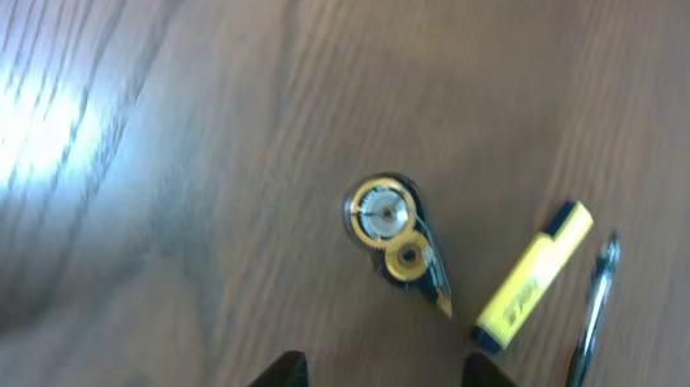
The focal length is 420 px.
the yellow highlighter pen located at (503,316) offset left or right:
Right by 7.9 centimeters.
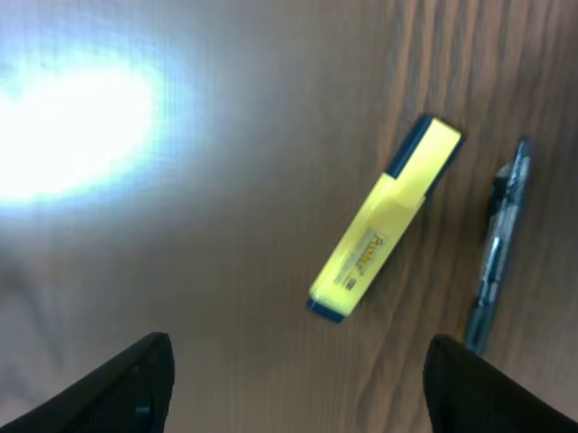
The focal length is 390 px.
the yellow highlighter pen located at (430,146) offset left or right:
Right by 6.4 centimeters.
